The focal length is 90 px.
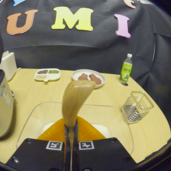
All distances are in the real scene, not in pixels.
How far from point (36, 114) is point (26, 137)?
10.7cm

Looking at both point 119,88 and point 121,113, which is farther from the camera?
point 119,88

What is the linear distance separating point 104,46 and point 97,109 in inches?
24.22

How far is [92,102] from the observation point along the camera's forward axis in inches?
14.08

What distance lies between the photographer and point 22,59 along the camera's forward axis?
557 mm

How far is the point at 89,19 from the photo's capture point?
21.04 inches

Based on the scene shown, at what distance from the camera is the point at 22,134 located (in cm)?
17.0

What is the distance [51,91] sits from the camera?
1.255 ft

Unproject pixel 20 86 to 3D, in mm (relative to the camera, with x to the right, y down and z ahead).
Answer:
(-335, 11, 363)

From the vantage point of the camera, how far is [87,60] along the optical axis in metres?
0.73

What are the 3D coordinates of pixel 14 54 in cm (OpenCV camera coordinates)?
(-58.0, -30.2, 50.3)

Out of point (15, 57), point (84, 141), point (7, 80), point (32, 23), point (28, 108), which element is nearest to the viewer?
point (84, 141)

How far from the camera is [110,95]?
41.9 centimetres

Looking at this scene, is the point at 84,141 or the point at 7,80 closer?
the point at 84,141

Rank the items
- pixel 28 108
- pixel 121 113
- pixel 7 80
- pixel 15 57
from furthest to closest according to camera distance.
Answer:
pixel 15 57 > pixel 7 80 > pixel 121 113 > pixel 28 108

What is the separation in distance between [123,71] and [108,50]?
1.028ft

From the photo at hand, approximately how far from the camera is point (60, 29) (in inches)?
21.17

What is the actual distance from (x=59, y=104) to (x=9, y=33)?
0.77m

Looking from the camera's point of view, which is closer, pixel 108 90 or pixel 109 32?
pixel 108 90

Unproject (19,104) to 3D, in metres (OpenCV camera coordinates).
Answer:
(-0.262, 0.092, 0.269)

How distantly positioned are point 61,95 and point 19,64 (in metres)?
0.56

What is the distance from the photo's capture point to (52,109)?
0.29 m

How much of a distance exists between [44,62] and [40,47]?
6.17 inches
